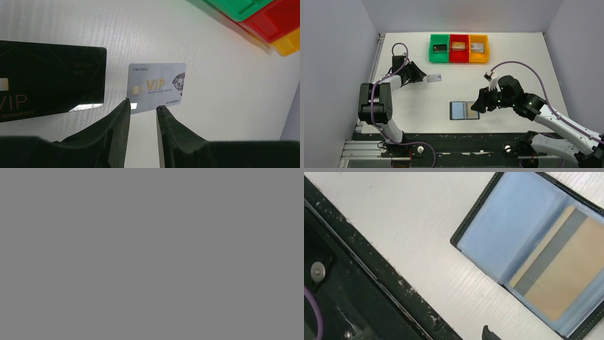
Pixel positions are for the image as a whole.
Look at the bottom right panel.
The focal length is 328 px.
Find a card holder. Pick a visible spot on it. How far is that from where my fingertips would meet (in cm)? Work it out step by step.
Where the fingertips would meet: pixel (426, 339), depth ≈ 14.9 cm
Card holder: pixel (504, 231), depth ≈ 30.3 cm
Ahead = object depth − fingertip depth = 30.3 − 14.9 = 15.4 cm
Right of the fingertips ≈ 6.6 cm
Down from the fingertips ≈ -8.0 cm
Distance = √(ahead² + right² + down²) = √(15.4² + 6.6² + (-8.0)²) = 18.6 cm
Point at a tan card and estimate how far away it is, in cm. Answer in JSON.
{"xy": [574, 274], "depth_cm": 27.1}
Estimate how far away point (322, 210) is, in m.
0.455
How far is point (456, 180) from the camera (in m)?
0.339
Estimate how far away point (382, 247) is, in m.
0.394
